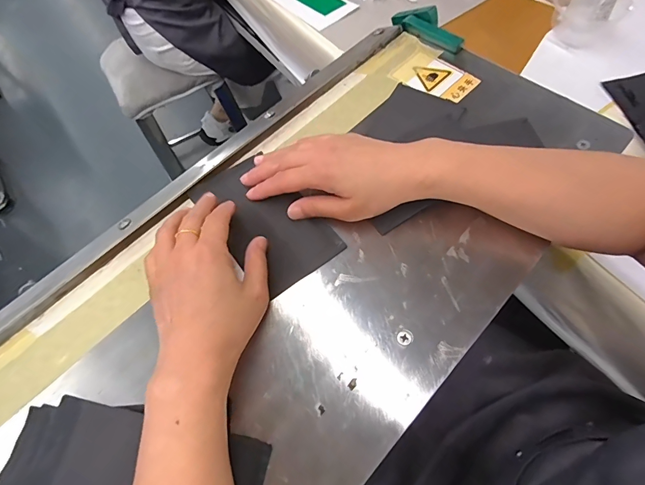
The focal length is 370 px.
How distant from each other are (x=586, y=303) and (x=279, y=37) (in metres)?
0.753

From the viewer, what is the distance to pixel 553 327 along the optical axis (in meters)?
0.529

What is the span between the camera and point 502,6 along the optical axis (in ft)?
2.286

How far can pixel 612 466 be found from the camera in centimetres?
22.4

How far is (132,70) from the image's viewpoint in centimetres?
109.2

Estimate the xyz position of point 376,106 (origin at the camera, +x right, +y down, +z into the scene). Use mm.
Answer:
(59, -147, 408)

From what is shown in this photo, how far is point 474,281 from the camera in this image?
307 mm

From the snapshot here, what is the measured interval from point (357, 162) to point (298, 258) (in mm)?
96

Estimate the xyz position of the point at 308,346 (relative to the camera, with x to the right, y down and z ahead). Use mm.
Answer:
(-10, 83, 293)

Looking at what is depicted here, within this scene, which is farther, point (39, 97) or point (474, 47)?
point (39, 97)

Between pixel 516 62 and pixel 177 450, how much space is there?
790 mm

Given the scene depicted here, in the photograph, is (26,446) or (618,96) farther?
(618,96)

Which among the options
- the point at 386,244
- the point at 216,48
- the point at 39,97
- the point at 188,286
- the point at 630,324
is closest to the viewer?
the point at 188,286

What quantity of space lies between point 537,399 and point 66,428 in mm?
484

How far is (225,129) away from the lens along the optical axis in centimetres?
145.2

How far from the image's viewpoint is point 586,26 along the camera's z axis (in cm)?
59.0

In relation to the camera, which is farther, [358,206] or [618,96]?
[618,96]

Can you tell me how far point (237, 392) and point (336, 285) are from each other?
0.112 m

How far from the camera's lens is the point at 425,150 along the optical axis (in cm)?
30.7

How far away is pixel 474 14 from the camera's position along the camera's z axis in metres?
0.696

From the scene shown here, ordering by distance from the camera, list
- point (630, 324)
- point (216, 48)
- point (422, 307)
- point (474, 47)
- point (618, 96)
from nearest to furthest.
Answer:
1. point (422, 307)
2. point (630, 324)
3. point (618, 96)
4. point (474, 47)
5. point (216, 48)

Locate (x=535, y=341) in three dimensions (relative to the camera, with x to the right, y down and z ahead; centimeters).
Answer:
(32.0, 14.9, 53.6)

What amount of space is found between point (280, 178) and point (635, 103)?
550 millimetres
